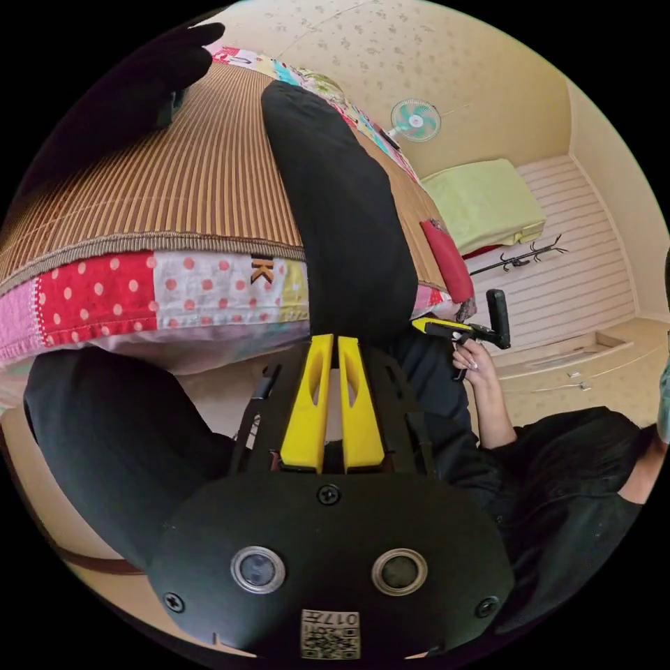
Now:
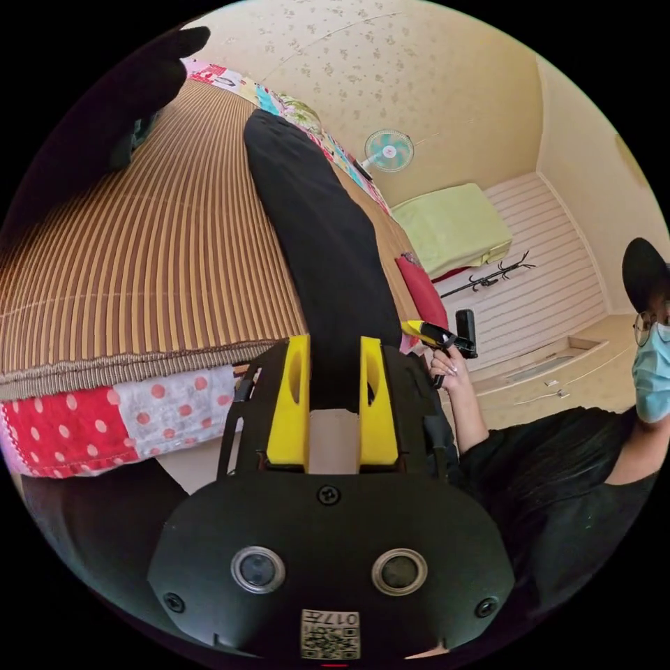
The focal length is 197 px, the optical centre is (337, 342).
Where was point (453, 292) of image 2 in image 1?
[484, 269]
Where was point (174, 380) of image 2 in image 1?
[203, 256]
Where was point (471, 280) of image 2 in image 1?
[502, 258]
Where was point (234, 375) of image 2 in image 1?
[252, 265]
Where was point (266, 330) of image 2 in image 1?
[283, 237]
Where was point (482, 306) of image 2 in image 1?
[513, 287]
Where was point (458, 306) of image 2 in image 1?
[489, 284]
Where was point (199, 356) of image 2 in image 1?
[226, 242]
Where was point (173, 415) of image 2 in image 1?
[196, 287]
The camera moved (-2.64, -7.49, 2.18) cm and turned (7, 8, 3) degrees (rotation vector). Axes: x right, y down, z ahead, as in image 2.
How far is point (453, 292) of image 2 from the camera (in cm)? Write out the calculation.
Match in image 1: (484, 269)
Lens distortion: too large to triangulate
Estimated depth ≈ 216.0 cm
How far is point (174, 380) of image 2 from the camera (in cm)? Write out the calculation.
Match in image 1: (203, 256)
Lens distortion: too large to triangulate
Estimated depth ≈ 10.3 cm
